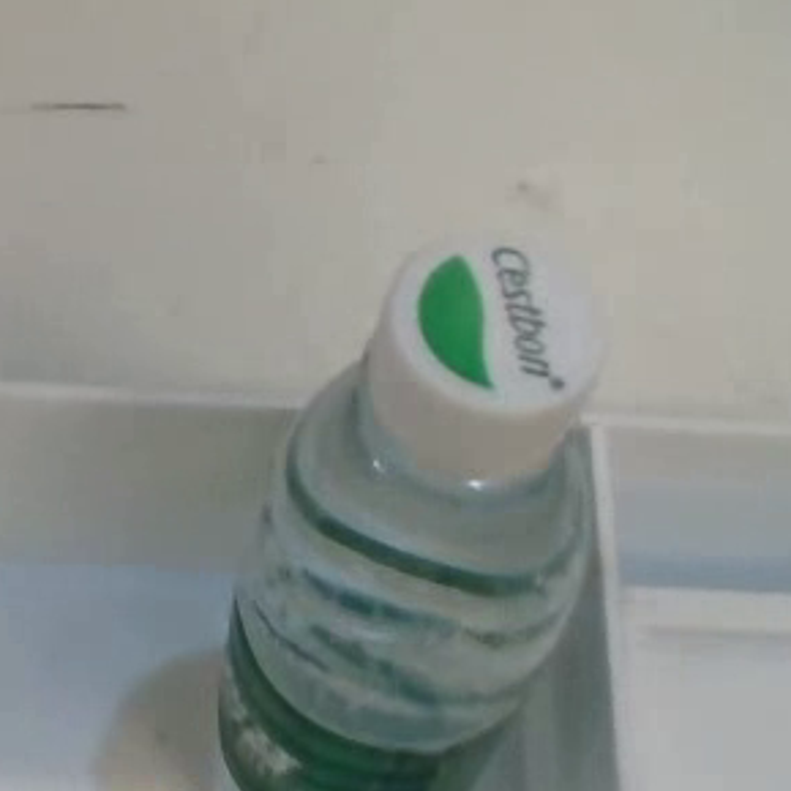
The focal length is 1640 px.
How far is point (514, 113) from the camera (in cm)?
49.9
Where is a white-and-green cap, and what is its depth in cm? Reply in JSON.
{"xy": [481, 364], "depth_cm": 25.0}
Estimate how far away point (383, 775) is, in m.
0.32
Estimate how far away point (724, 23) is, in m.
0.52
